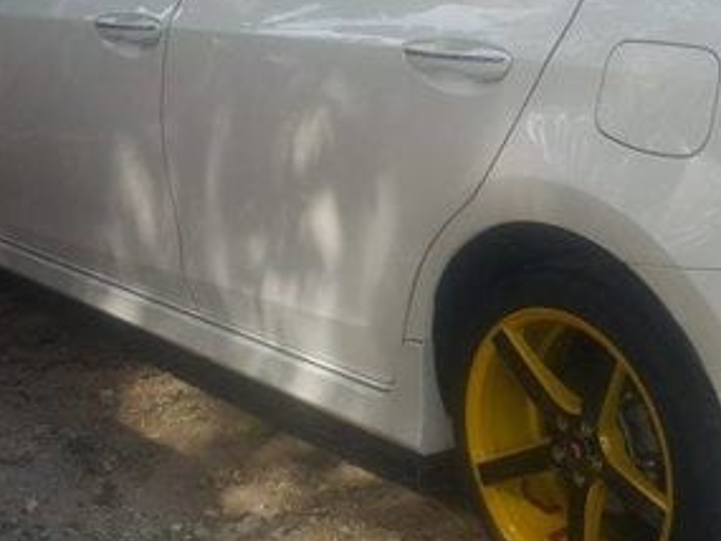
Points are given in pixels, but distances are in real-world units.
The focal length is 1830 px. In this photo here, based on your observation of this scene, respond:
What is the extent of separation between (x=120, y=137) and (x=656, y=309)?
1699mm

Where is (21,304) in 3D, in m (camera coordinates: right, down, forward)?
(-0.99, 0.10, 5.57)

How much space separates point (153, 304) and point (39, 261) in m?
0.53

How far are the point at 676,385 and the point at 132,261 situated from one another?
5.72 feet

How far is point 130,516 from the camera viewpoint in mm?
4202

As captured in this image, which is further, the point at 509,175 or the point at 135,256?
the point at 135,256

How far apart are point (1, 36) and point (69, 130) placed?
0.39 meters

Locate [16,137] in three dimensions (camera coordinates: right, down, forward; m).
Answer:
(-0.86, -0.34, 4.77)

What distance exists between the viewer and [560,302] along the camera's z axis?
330cm

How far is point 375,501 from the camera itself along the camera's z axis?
4.21 m

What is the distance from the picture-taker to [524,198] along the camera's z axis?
3.29 meters

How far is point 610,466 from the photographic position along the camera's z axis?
3.42 meters

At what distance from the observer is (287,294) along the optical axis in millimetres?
3979

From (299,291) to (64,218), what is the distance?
96 cm

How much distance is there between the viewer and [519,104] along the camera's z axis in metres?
3.32

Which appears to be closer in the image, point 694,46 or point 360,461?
point 694,46

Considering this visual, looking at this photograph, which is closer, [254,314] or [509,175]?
[509,175]

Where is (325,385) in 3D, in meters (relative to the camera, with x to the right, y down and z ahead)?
(-0.07, 0.24, 3.93)

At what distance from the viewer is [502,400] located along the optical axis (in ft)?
11.9

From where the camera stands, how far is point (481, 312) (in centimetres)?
351

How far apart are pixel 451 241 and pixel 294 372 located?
65cm
